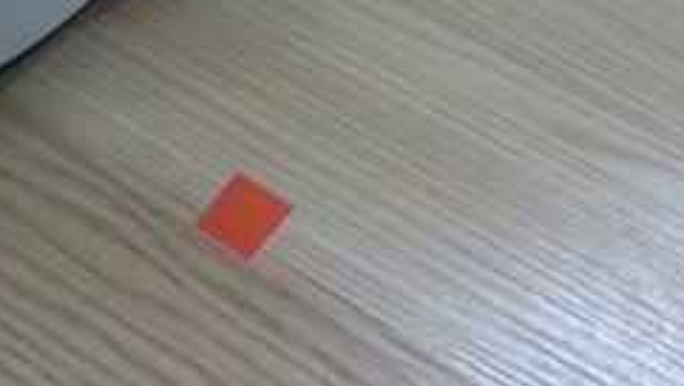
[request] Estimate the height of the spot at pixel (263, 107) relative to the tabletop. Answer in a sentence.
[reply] Measured up from the tabletop, the spot at pixel (263, 107) is at 0 mm.
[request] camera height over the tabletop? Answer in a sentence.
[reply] The lens's height over the tabletop is 284 mm.
